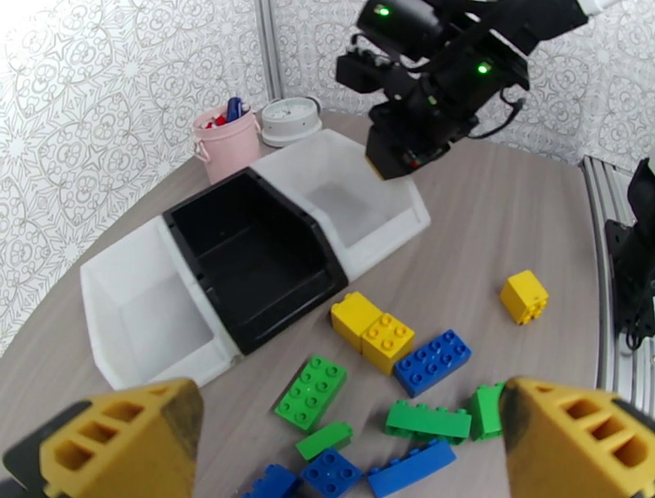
So how far away from us is the spot at (400, 353) in this picture?
[A] 270 millimetres [B] 131 millimetres
Answer: [A]
So how far away from us is the pink cup at (227, 144) in this picture?
[A] 434 millimetres [B] 649 millimetres
Answer: [A]
So how far away from us is the spot at (548, 144) in this picture?
[A] 260 millimetres [B] 569 millimetres
Answer: [B]
So how far away from us is the spot at (512, 29) in this picture?
[A] 177 millimetres [B] 97 millimetres
Answer: [A]
So how far away from us is the spot at (169, 221) in this picture?
[A] 333 millimetres [B] 643 millimetres
Answer: [A]
So how far away from us is the spot at (305, 445) in this picture?
[A] 105 millimetres [B] 214 millimetres [C] 51 millimetres
Answer: [B]
